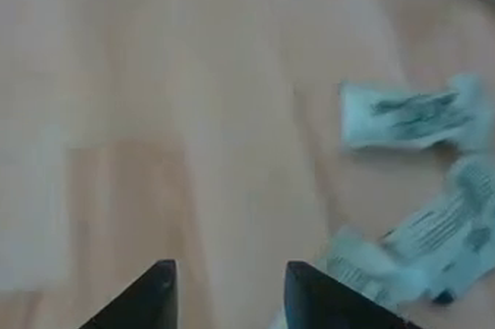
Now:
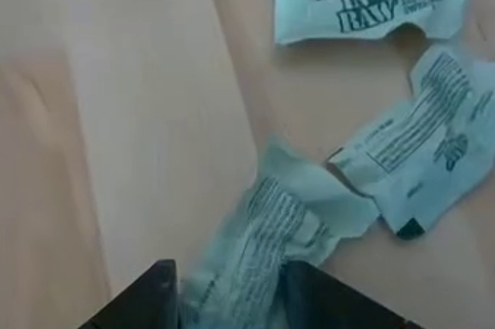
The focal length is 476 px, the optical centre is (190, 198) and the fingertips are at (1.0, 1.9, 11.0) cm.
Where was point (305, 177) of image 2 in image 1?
[364, 252]
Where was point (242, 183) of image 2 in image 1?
[316, 255]
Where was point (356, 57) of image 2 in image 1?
[405, 160]
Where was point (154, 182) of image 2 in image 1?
[251, 251]
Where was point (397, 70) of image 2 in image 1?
[437, 172]
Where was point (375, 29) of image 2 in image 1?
[420, 141]
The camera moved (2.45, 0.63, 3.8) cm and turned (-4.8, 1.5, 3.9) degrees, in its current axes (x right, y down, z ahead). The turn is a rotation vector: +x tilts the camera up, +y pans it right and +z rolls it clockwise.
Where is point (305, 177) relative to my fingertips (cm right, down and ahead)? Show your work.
Match in image 1: (364, 252)
Lens distortion: small
Corrected for the turn = (364, 252) rotated by (4.8, -1.5, -3.9) degrees = (351, 200)
Disparity in x = 351 − 305 = 46 px
Pixels from centre = 351 − 190 = 161 px
Depth = (focal length × move right − pixels from centre × move ahead) ÷ disparity = (476 × 2.45 − 161 × 3.8) ÷ 46 = (1166.2 − 611.8) ÷ 46 = 554.4 ÷ 46 = 12.1 cm
Right of the camera = (x − centre x) × depth ÷ focal length = (305 − 190) × 12.1 ÷ 476 = 2.9 cm
Down from the camera = (y − centre y) × depth ÷ focal length = (177 − 198) × 12.1 ÷ 476 = -0.5 cm
From the fingertips = (right, down, depth) − fingertips = (2.9, -0.5, 12.1) − (1.0, 1.9, 11.0) = (1.9, -2.4, 1.1) cm
Between the fingers? no
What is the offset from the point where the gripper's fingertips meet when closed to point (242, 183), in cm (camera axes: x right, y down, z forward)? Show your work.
Match in image 1: (316, 255)
Lens distortion: small
Corrected for the turn = (316, 255) rotated by (4.8, -1.5, -3.9) degrees = (304, 206)
Disparity in x = 304 − 242 = 62 px
Pixels from centre = 304 − 190 = 114 px
Depth = (focal length × move right − pixels from centre × move ahead) ÷ disparity = (476 × 2.45 − 114 × 3.8) ÷ 62 = (1166.2 − 433.2) ÷ 62 = 733 ÷ 62 = 11.8 cm
Right of the camera = (x − centre x) × depth ÷ focal length = (242 − 190) × 11.8 ÷ 476 = 1.3 cm
Down from the camera = (y − centre y) × depth ÷ focal length = (183 − 198) × 11.8 ÷ 476 = -0.4 cm
From the fingertips = (right, down, depth) − fingertips = (1.3, -0.4, 11.8) − (1.0, 1.9, 11.0) = (0.3, -2.3, 0.8) cm
Between the fingers? no
